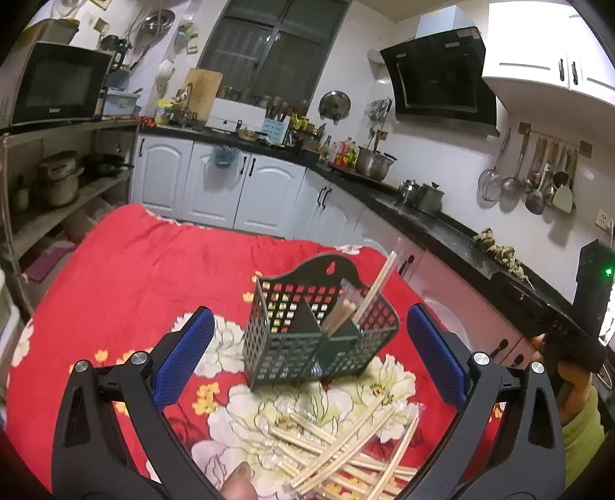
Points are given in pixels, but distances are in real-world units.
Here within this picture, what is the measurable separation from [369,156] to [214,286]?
4.214ft

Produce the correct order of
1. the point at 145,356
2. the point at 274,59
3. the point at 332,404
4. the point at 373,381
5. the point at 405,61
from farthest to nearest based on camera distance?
the point at 274,59
the point at 405,61
the point at 373,381
the point at 332,404
the point at 145,356

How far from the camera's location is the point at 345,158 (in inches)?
71.73

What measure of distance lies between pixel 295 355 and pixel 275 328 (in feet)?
0.242

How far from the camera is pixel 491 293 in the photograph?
40.7 cm

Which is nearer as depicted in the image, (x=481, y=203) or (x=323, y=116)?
(x=481, y=203)

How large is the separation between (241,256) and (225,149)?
1.163 m

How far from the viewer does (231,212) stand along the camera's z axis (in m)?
1.681

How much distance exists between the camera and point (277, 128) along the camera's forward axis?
1.942 m

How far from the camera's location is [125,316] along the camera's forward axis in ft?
0.814

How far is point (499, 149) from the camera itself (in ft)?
2.727

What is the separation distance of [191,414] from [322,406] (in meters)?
0.158

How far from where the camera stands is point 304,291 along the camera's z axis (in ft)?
0.945

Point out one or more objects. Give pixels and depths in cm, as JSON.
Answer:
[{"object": "red floral cloth", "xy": [135, 277], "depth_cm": 31.9}, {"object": "dark green perforated utensil caddy", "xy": [315, 329], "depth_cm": 24.8}]

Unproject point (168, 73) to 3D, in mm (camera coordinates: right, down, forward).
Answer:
(-1115, -1373, 1278)

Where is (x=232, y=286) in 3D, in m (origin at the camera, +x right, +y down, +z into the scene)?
(-0.133, 0.073, 0.402)

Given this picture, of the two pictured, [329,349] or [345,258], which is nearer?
[329,349]

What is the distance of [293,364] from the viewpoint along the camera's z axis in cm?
24.6
